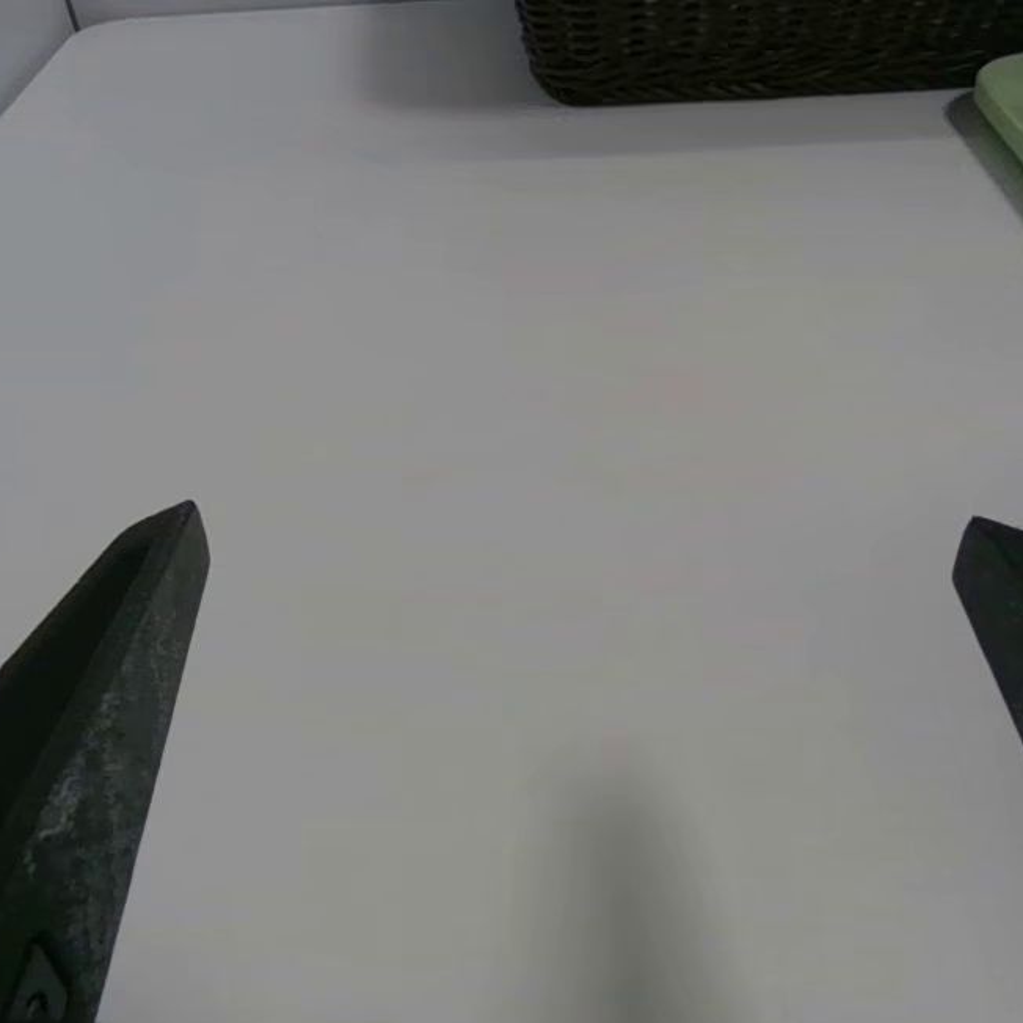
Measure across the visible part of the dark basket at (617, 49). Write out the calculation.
True span ≈ 20.3 cm
Edges: (527, 52), (1017, 52)
Apparent span = 1017 − 527 = 490 px
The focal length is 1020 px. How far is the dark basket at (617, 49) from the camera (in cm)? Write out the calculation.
Depth = focal length × true span ÷ apparent span = 1020 × 20.3 ÷ 490 = 42.3 cm
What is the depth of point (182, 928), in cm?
18.2
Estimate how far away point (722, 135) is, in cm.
40.3
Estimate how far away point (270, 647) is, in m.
0.228
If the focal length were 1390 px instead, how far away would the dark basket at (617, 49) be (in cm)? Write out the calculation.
Depth = focal length × true span ÷ apparent span = 1390 × 20.3 ÷ 490 = 57.6 cm
